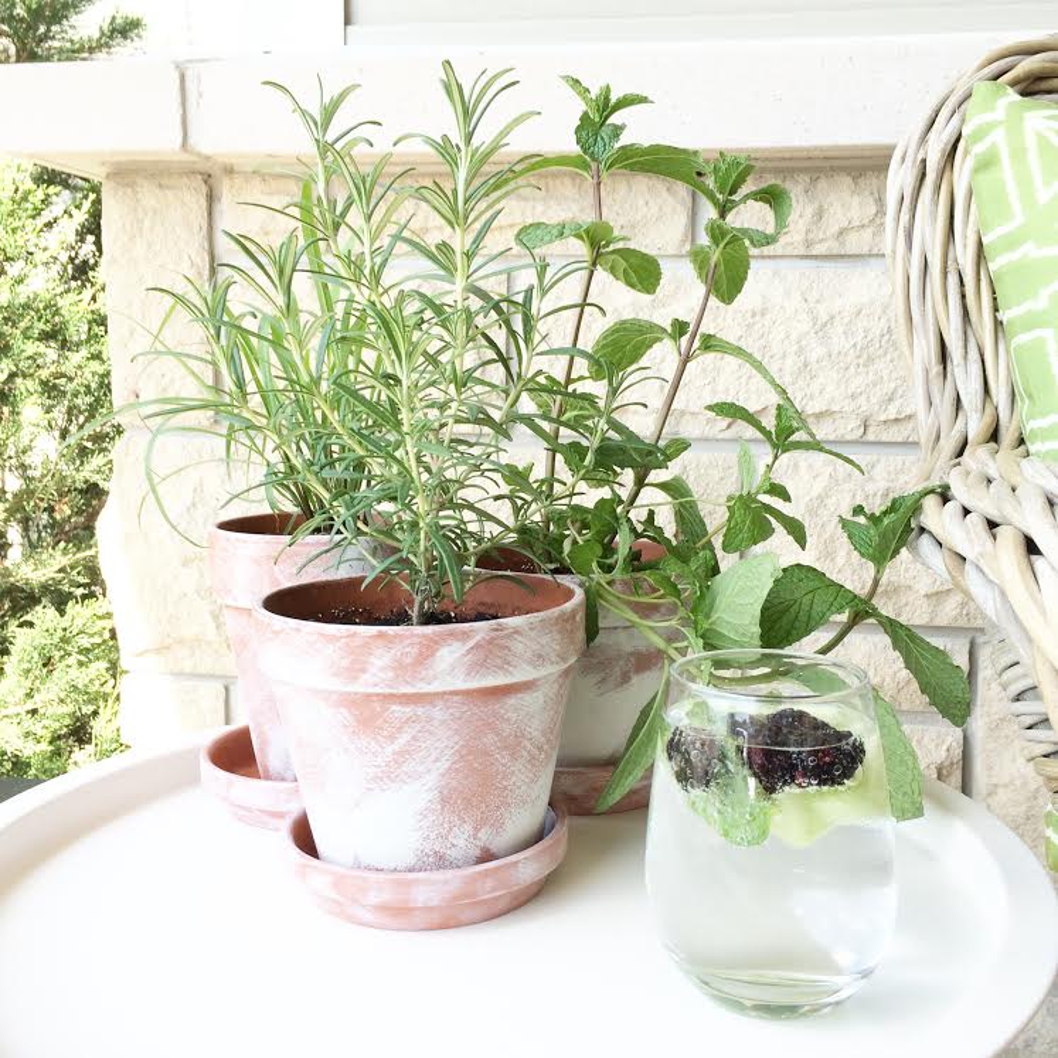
the spot at pixel 912,863 distance from viewpoint = 805 mm
distance between the terracotta saucer at pixel 428,885 and the terracotta pot at pixel 424,718 = 75 mm
est. distance the spot at pixel 285,683 to the stemless wine glass at pixel 771,829 = 212 mm
the terracotta saucer at pixel 428,885 observed depth = 710 mm
